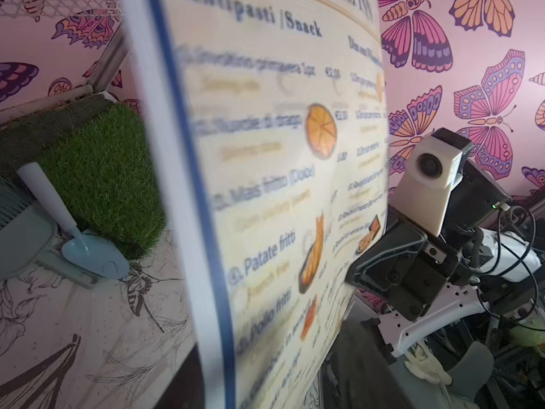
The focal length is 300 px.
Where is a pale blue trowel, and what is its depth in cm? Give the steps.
Pixel: (87, 250)
Edges: (20, 177), (115, 278)
Size in pixels = √((115 - 20)² + (278 - 177)²) = 139 px
True size ≈ 18.5 cm
Depth = focal length · true size / size in pixels = 300 · 18.5 / 139 = 39.9 cm
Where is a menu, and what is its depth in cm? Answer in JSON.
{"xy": [251, 20], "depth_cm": 7.2}
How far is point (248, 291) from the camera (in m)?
0.080
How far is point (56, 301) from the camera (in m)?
0.378
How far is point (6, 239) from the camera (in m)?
0.374
